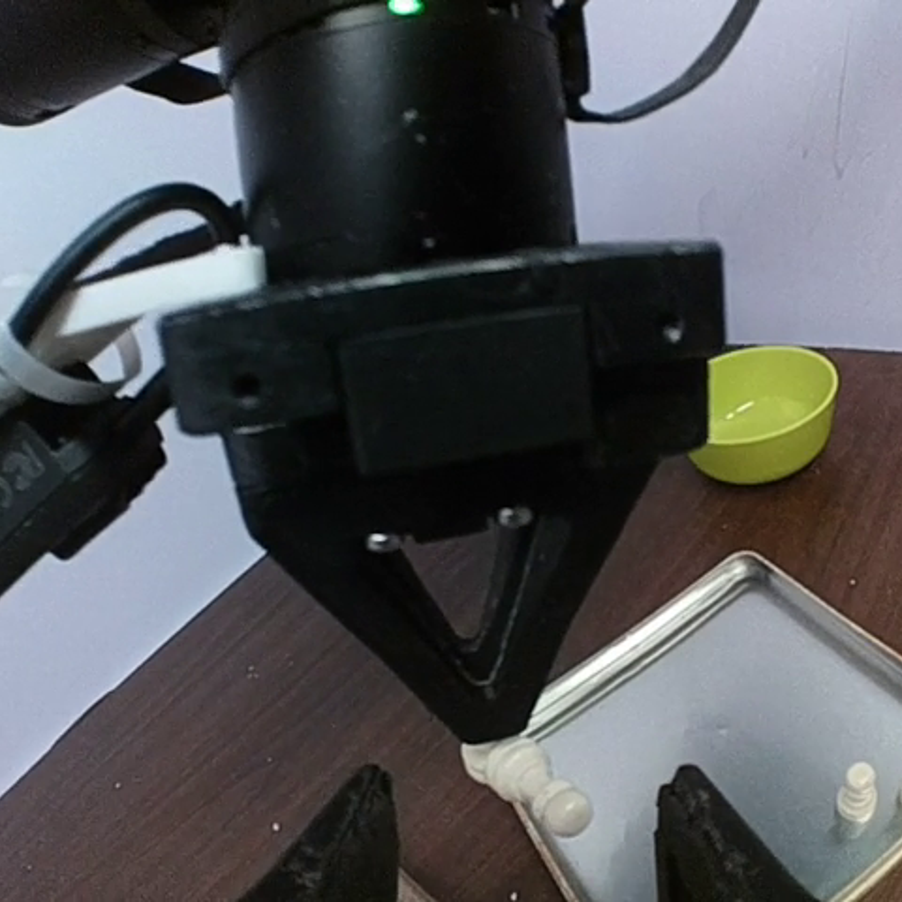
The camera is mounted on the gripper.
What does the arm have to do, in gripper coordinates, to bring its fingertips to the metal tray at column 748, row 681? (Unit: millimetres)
right by 102 mm / down by 112 mm / forward by 142 mm
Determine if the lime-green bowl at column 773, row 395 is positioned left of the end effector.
no
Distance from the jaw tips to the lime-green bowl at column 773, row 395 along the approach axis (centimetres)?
33.3 cm
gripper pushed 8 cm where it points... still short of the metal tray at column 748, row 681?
yes
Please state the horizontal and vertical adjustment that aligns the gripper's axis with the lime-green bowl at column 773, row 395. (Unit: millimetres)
right by 169 mm / down by 35 mm
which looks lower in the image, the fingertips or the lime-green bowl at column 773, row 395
the fingertips
